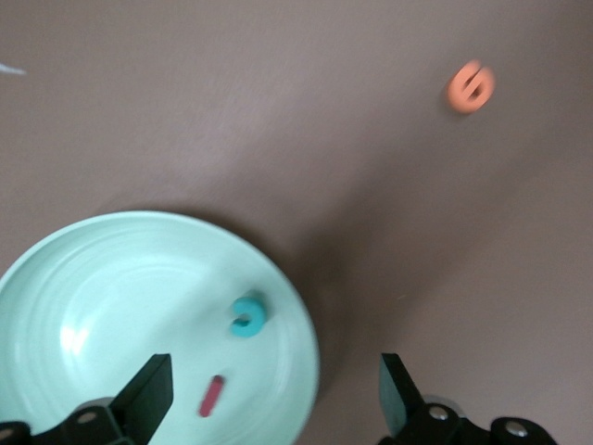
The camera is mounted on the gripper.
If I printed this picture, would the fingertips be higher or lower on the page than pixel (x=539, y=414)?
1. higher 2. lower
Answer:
1
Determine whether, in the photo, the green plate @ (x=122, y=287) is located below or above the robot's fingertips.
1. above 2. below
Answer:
1
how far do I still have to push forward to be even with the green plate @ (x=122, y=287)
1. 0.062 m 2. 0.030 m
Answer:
1
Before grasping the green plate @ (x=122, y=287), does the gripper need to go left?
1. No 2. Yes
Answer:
2
